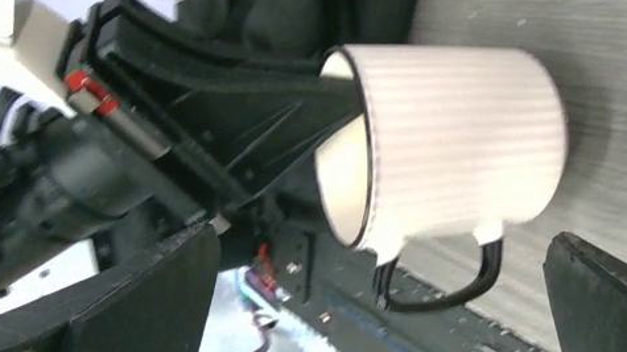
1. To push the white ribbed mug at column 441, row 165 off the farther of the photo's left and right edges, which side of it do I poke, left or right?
Right.
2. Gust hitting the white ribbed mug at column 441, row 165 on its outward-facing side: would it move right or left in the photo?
Left.
